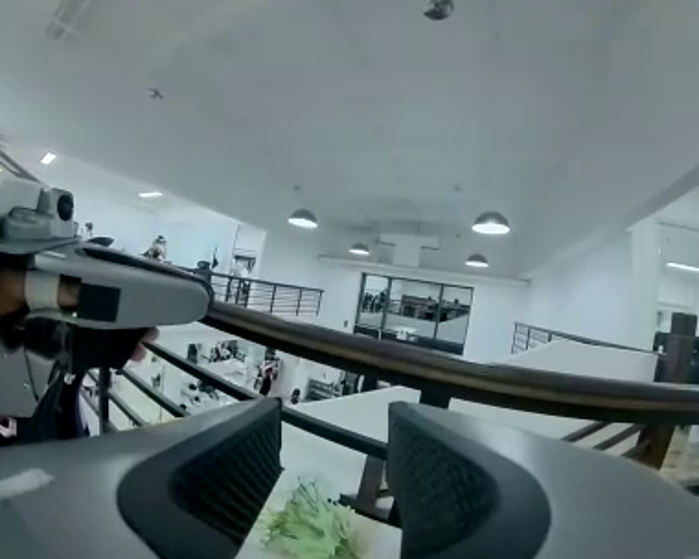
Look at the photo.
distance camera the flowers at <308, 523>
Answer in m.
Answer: Close to 0.31 meters.
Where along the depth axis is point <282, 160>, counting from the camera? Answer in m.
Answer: About 4.20 meters from the camera.
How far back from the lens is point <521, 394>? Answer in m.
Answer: Its depth is about 0.43 meters.
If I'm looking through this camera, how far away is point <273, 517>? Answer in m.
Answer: 0.31 meters from the camera.
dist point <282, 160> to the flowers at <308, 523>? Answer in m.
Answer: Close to 4.61 meters.
